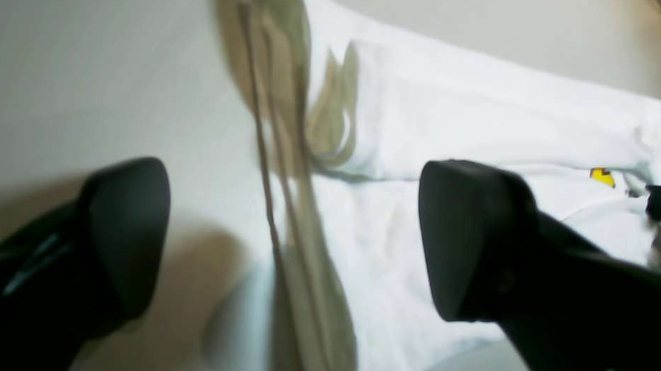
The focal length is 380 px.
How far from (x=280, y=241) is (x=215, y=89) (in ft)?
0.224

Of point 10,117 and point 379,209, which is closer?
point 10,117

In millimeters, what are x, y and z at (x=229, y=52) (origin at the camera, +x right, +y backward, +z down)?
(-44, -164, -57)

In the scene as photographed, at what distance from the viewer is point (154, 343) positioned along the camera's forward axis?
12.2 centimetres

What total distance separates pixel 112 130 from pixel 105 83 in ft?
0.057

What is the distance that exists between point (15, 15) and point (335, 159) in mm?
124

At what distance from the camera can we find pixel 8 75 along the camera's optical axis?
0.370 feet

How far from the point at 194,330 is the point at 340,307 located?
59mm

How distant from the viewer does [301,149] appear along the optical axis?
17.0 cm

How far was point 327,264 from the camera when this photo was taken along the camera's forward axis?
0.161 metres

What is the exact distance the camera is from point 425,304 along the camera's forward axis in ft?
0.622

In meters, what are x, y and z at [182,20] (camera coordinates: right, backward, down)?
(-0.061, -0.154, -0.067)

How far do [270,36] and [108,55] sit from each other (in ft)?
0.228

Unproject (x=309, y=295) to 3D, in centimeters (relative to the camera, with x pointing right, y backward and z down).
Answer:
(-0.9, -15.8, 4.6)

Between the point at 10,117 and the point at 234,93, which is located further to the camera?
the point at 234,93

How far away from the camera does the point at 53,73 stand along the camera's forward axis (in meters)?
0.121

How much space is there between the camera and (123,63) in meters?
0.135

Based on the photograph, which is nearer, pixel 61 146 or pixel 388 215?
pixel 61 146

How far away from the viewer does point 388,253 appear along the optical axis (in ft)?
0.601

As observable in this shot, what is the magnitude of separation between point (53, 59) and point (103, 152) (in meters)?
0.035

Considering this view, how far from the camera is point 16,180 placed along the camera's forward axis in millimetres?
107
